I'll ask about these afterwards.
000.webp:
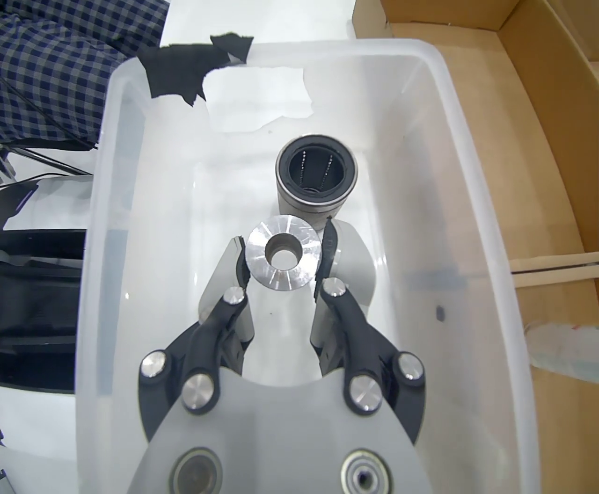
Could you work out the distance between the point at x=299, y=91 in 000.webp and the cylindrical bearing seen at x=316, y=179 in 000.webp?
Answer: ~6.1 cm.
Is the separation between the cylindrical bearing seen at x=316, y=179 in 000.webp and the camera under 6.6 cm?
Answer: No.
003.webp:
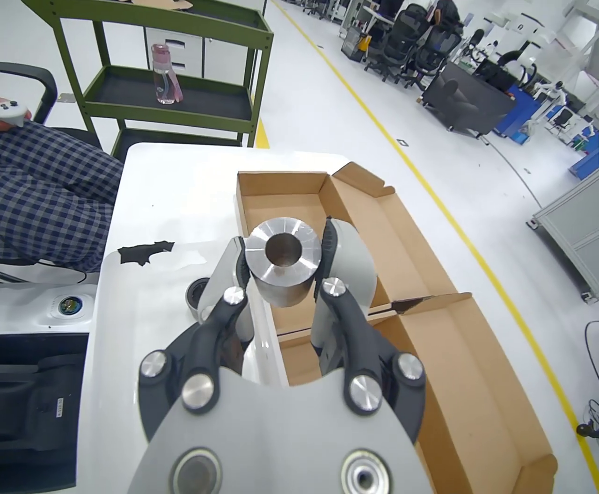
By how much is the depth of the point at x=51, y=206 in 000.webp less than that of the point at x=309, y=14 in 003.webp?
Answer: 417.9 cm.
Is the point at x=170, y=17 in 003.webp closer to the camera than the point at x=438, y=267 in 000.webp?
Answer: No.
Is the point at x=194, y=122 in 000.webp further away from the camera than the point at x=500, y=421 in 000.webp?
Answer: Yes.
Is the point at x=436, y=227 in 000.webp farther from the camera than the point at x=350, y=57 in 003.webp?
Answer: No.
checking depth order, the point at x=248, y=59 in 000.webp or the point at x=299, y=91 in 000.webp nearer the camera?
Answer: The point at x=248, y=59 in 000.webp.
